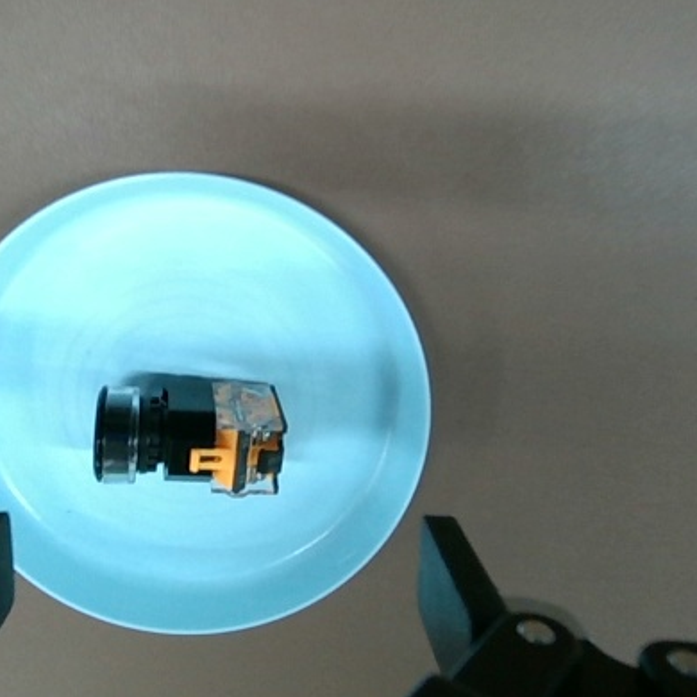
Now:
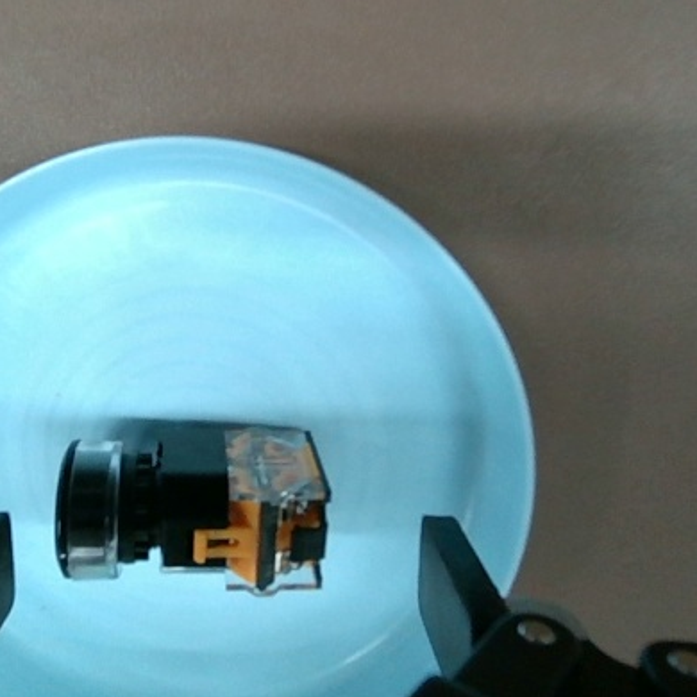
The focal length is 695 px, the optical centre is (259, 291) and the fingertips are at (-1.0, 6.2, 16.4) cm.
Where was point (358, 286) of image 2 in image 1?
[309, 279]
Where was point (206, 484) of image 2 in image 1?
[200, 418]
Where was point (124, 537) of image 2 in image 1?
[141, 453]
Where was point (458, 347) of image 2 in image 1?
[379, 322]
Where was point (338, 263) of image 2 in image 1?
[297, 262]
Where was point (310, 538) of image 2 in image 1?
[271, 458]
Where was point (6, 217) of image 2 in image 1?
[56, 224]
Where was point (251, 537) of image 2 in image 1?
[230, 455]
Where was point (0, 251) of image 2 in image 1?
[50, 247]
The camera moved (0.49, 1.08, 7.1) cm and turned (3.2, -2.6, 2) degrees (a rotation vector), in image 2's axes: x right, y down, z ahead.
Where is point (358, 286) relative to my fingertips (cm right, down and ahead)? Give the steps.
Same point in image 1: (309, 279)
Lens distortion: small
With the camera's turn undone = (309, 279) rotated by (-3.2, 2.6, -2) degrees = (341, 316)
Disparity in y = 316 - 286 = 30 px
Pixels from centre = 316 - 291 = 25 px
Depth = (focal length * move down - pixels from centre * move ahead) / disparity = (695 * 1.08 - 25 * 7.1) / 30 = (750.6 - 177.5) / 30 = 573.1 / 30 = 19.1 cm
Right of the camera = (x - centre x) * depth / focal length = (358 - 259) * 19.1 / 695 = 2.7 cm
Down from the camera = (y - centre y) * depth / focal length = (286 - 291) * 19.1 / 695 = -0.1 cm
Offset = (right, down, depth) - fingertips = (2.7, -0.1, 19.1) - (-1.0, 6.2, 16.4) = (3.7, -6.3, 2.7) cm
Is that point where the fingertips would close? no
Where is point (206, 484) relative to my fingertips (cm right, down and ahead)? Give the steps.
Same point in image 1: (200, 418)
Lens distortion: small
With the camera's turn undone = (200, 418) rotated by (-3.2, 2.6, -2) degrees = (236, 460)
Disparity in x = 236 - 206 = 30 px
Pixels from centre = 236 - 259 = -23 px
Depth = (focal length * move right - pixels from centre * move ahead) / disparity = (695 * 0.49 - (-23) * 7.1) / 30 = (340.55 - (-163.3)) / 30 = 503.85 / 30 = 16.8 cm
Right of the camera = (x - centre x) * depth / focal length = (206 - 259) * 16.8 / 695 = -1.3 cm
Down from the camera = (y - centre y) * depth / focal length = (484 - 291) * 16.8 / 695 = 4.7 cm
Offset = (right, down, depth) - fingertips = (-1.3, 4.7, 16.8) - (-1.0, 6.2, 16.4) = (-0.3, -1.5, 0.4) cm
Is that point where the fingertips would close? maybe
